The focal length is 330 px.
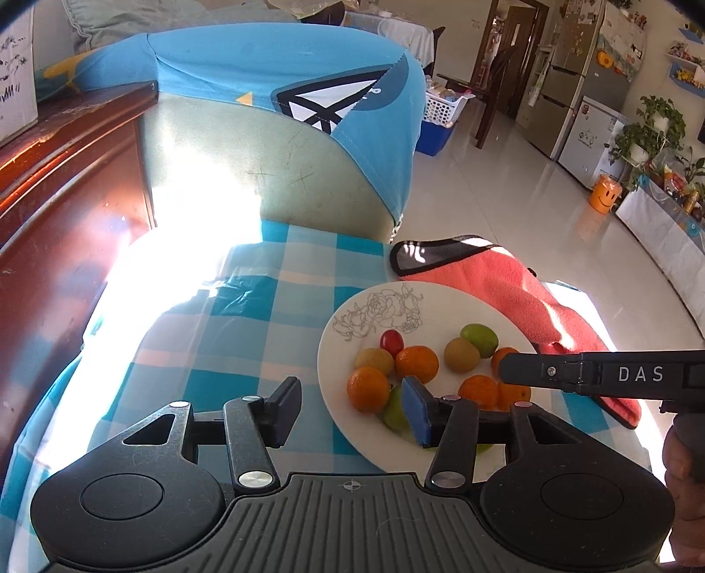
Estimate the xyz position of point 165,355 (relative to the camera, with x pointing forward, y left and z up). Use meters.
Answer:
(0.238, 0.155, -0.042)

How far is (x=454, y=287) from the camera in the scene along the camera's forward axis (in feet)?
1.124

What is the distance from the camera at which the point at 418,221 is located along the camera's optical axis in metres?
1.132

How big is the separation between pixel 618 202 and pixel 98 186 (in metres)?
2.781

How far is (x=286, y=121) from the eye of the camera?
0.976 feet

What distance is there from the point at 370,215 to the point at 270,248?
12.3 centimetres

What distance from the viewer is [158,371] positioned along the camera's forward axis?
0.227m

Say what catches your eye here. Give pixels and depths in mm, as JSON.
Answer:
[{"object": "red tomato", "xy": [391, 342], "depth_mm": 264}, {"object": "blue-checked tablecloth", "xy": [247, 335], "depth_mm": 268}, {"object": "white plate", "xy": [445, 304], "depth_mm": 321}]

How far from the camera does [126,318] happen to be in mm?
255

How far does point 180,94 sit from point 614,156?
2809 mm

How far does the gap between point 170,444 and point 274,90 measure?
321mm

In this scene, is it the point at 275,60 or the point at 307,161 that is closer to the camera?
the point at 275,60

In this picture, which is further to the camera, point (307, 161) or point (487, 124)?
point (487, 124)

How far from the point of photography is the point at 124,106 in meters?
0.211

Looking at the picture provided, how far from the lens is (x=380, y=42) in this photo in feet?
0.819

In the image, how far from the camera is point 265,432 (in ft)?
0.318

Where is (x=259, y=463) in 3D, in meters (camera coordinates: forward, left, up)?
(0.068, 0.022, -0.037)
